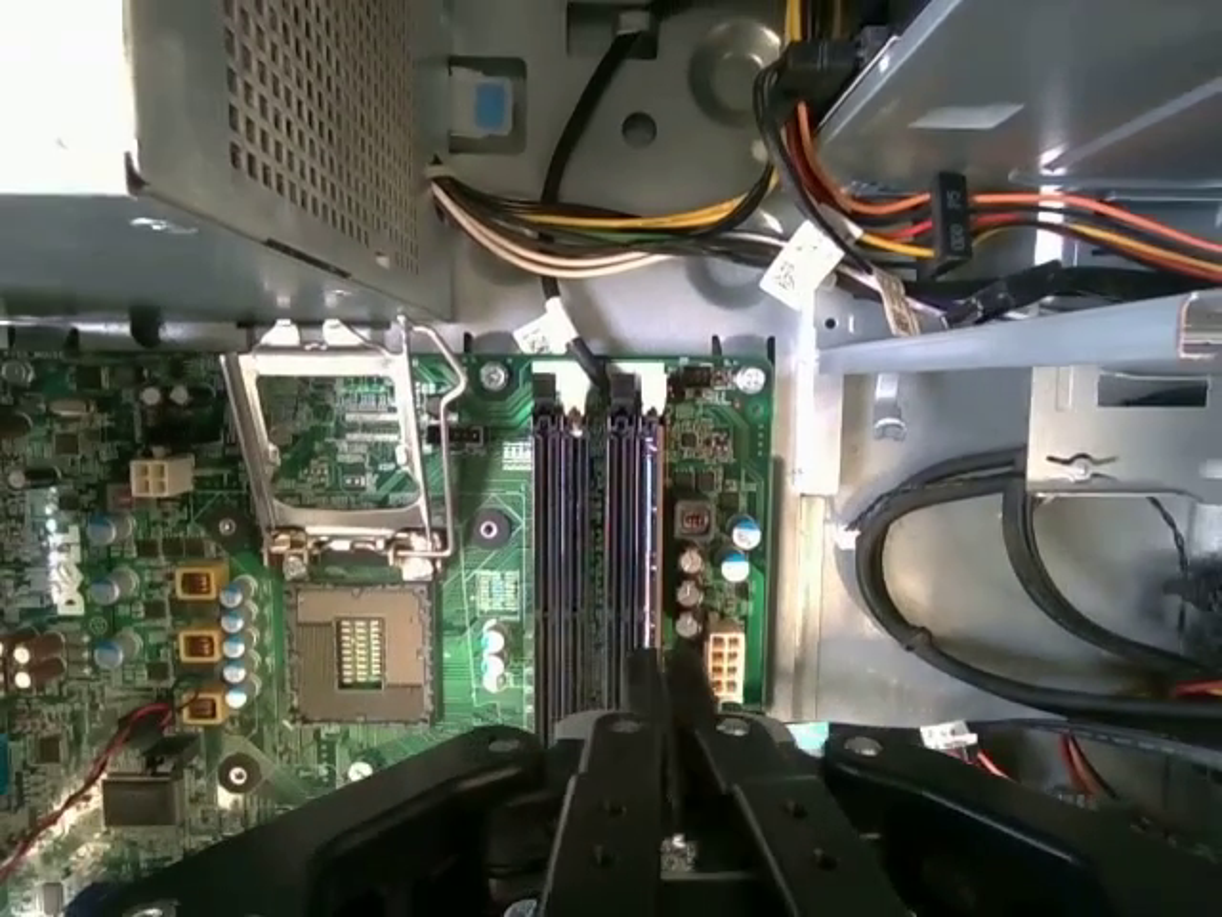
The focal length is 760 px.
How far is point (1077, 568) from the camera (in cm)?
23.8
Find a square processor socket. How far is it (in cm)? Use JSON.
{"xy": [363, 640], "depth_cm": 21.9}
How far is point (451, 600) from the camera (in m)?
0.220
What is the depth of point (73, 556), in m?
0.215
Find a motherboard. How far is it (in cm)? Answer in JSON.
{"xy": [205, 679], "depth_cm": 21.9}
